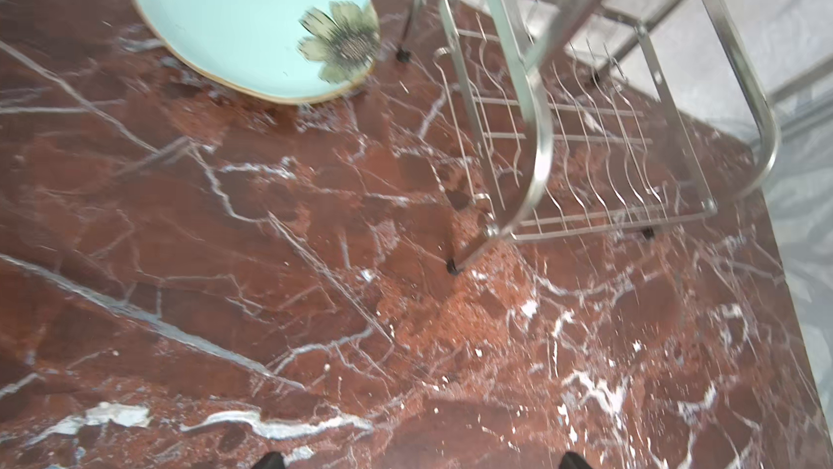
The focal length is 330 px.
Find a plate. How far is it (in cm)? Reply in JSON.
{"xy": [288, 45], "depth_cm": 30.9}
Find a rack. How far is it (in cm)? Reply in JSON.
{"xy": [581, 160], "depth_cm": 44.3}
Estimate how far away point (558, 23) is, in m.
0.18
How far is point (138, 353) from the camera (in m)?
0.22
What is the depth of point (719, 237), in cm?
52.9
